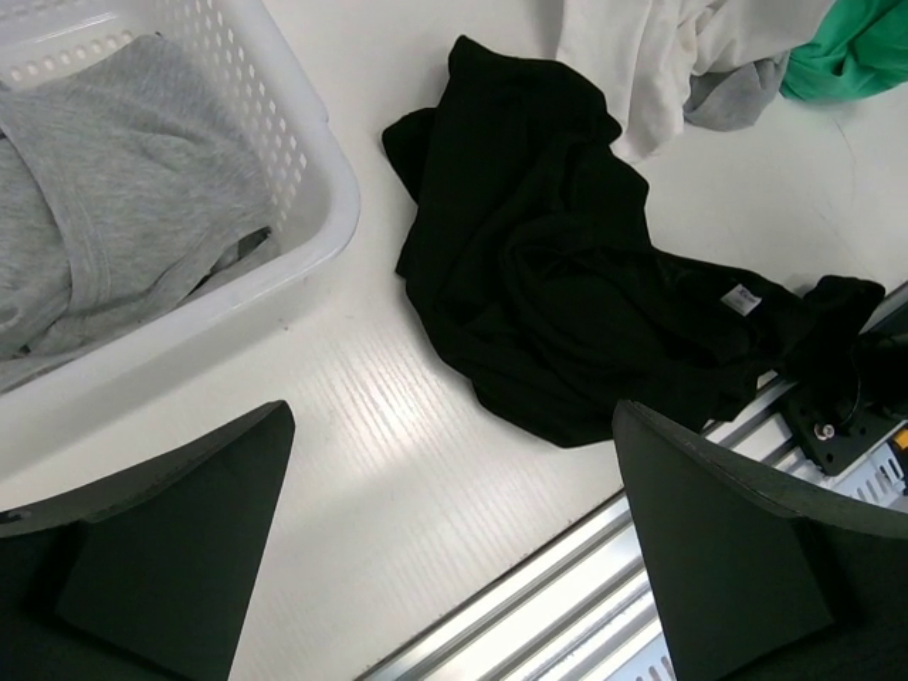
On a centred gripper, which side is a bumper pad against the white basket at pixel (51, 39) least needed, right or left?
right
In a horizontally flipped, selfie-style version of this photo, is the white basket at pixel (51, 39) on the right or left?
right
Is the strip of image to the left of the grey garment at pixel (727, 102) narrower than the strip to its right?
no
